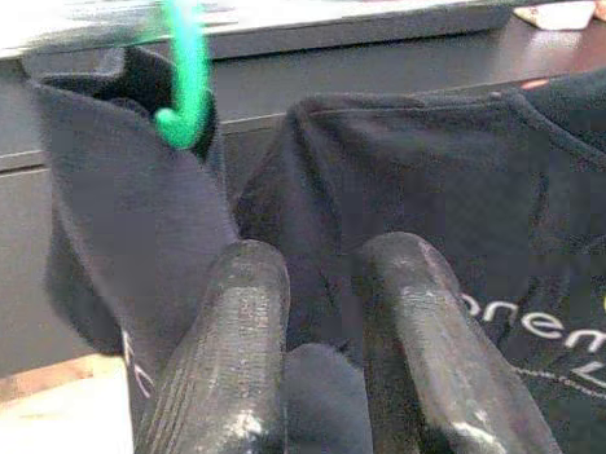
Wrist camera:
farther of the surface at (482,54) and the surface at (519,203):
the surface at (482,54)
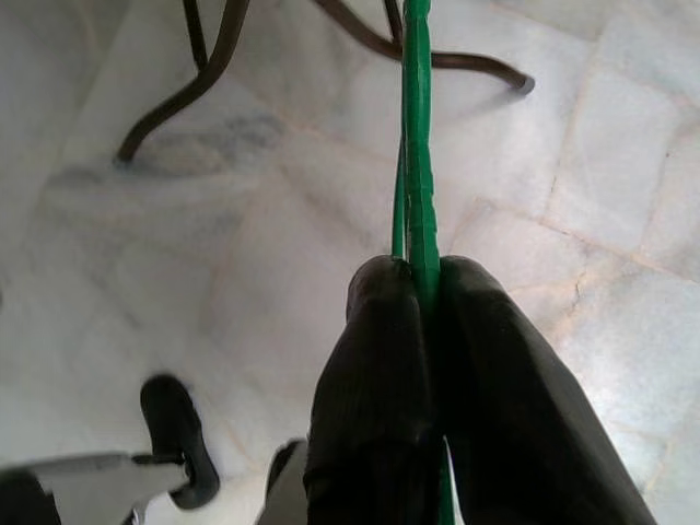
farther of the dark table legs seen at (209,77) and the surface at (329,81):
the surface at (329,81)
